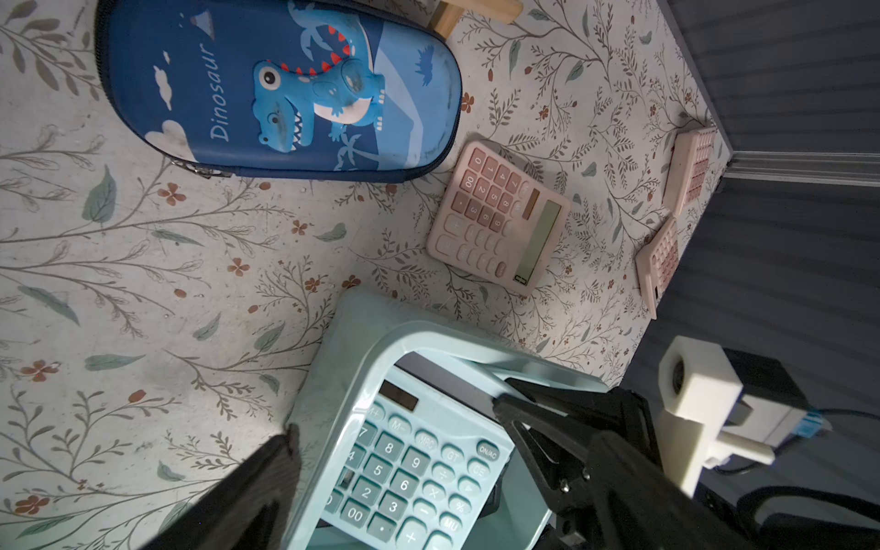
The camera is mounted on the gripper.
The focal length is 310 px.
Input: side-to-side offset of the pink calculator at (495, 214) from fingertips
Give it in cm.
Output: Right: 6.1 cm.
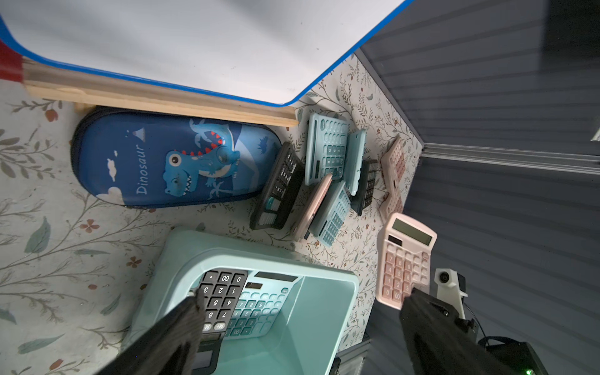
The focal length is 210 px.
Input: side-to-side offset of the pink calculator at (405, 260) from fingertips
Give it in cm.
Output: Right: 18.2 cm.
